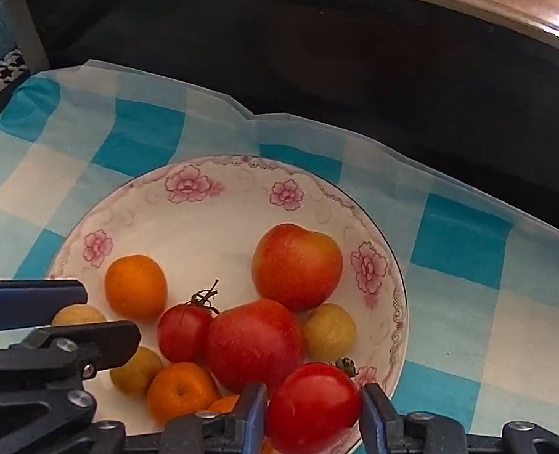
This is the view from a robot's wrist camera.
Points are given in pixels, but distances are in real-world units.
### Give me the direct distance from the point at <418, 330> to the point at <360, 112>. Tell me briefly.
12.5 cm

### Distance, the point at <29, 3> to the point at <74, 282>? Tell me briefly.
Just about 23.6 cm.

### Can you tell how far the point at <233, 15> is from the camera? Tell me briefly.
Depth: 23.1 cm.

